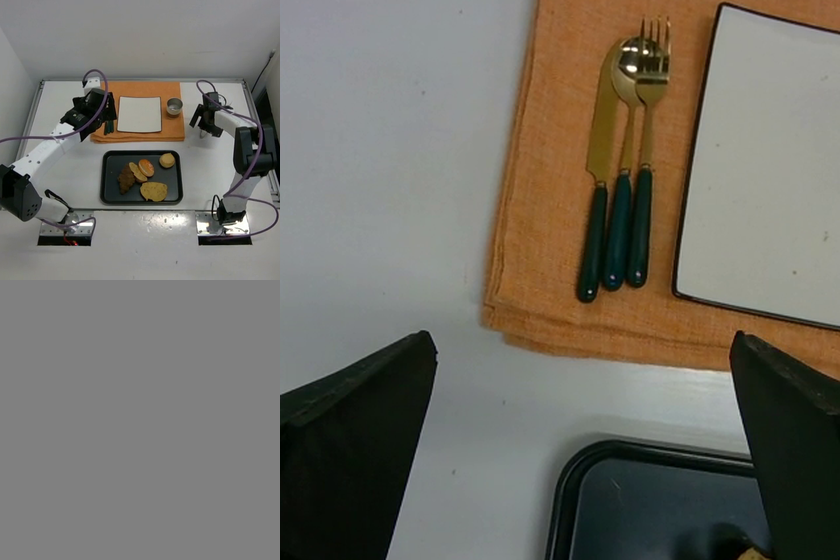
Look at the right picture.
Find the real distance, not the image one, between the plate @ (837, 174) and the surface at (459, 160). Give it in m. 0.275 metres
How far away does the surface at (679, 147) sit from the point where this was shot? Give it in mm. 367 millimetres
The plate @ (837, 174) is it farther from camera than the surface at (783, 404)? yes
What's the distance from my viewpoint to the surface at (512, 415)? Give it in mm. 365 millimetres
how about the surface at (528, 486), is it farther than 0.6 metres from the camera no
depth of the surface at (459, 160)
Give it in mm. 388 millimetres
